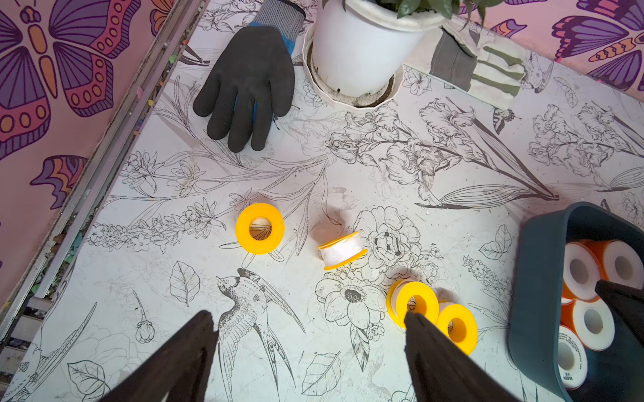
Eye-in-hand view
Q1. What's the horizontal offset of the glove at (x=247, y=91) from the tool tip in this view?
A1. left: 8.8 centimeters

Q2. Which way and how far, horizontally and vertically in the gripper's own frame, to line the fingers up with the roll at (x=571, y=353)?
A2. right: 34.3 centimeters / down: 22.0 centimeters

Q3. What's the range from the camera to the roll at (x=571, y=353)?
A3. 29.8 centimeters

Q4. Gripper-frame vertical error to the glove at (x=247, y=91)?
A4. up: 6.9 centimeters

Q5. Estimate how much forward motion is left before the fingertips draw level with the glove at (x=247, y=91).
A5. 27.4 centimeters

